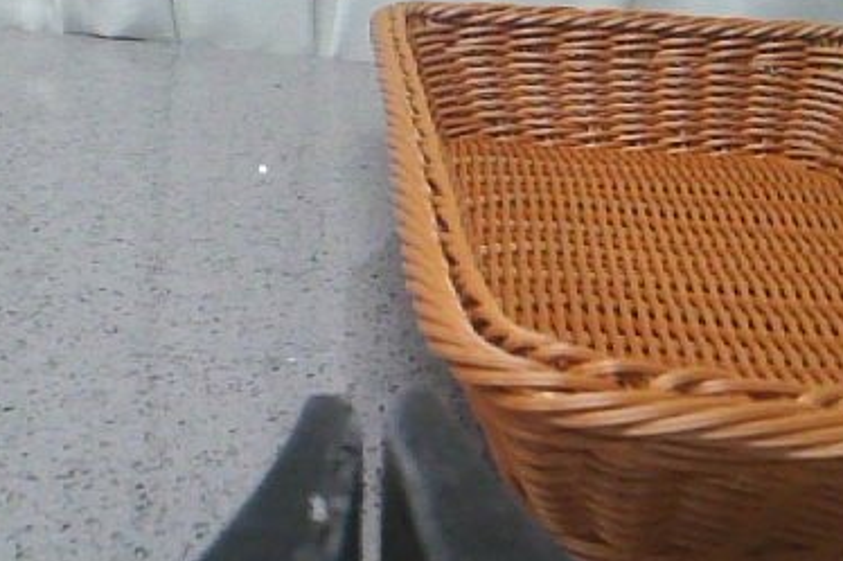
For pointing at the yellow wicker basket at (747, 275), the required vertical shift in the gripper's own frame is down.
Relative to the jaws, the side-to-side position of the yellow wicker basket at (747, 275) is 0.132 meters right.
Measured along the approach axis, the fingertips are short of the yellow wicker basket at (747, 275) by 0.248 meters.
